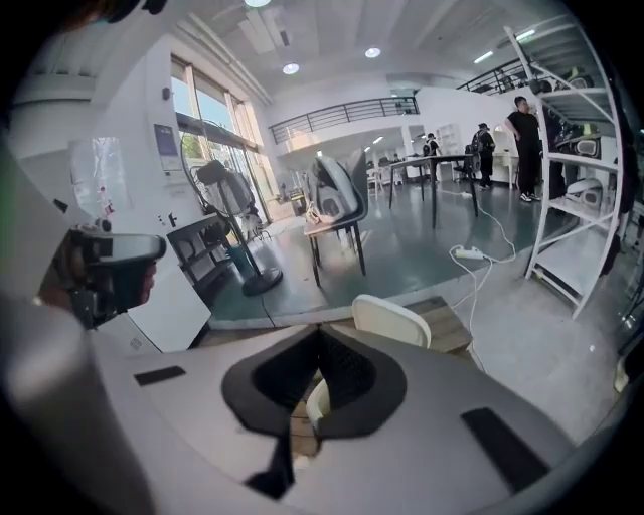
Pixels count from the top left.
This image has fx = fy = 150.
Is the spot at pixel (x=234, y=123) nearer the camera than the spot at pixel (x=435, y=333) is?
no

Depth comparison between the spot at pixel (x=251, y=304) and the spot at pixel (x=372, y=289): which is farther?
The spot at pixel (x=251, y=304) is further away.

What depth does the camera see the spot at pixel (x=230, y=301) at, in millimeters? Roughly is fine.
Depth: 1222 millimetres.

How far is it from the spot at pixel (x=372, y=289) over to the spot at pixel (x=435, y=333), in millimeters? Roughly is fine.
Around 431 millimetres, point to point.

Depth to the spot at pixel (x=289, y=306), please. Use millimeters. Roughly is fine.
It's about 984 millimetres away.

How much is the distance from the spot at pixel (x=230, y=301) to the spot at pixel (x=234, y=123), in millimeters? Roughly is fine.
Estimated: 4601 millimetres.

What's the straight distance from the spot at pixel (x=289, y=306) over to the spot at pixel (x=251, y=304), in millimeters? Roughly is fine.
Just about 373 millimetres.

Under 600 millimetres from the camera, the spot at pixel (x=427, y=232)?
no

